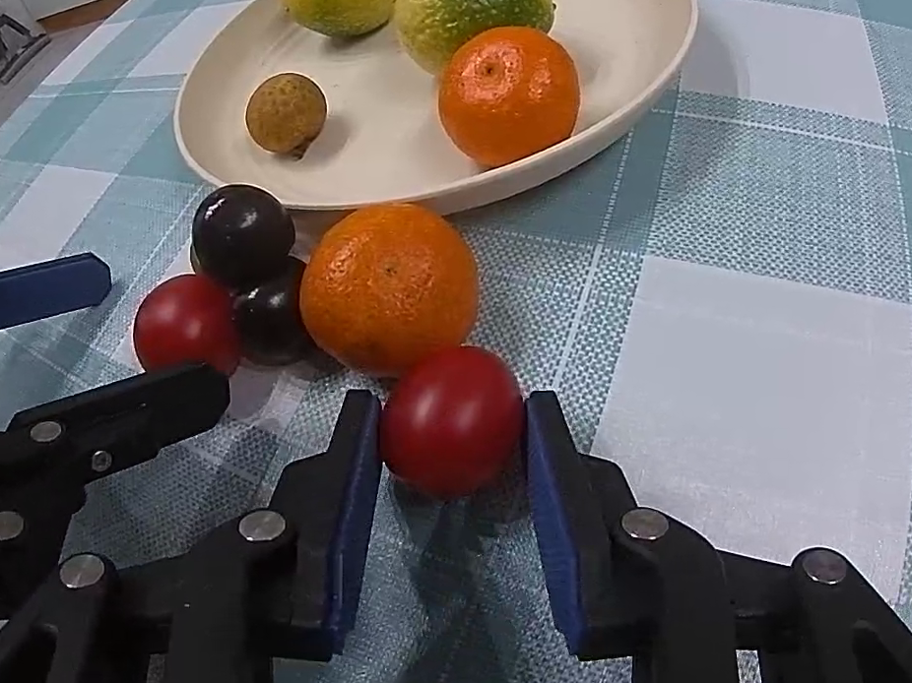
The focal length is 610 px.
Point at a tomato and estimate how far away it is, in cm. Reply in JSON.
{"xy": [450, 418], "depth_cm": 11.0}
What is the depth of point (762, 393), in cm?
12.4
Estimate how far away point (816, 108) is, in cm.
17.1
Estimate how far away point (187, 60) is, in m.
0.298
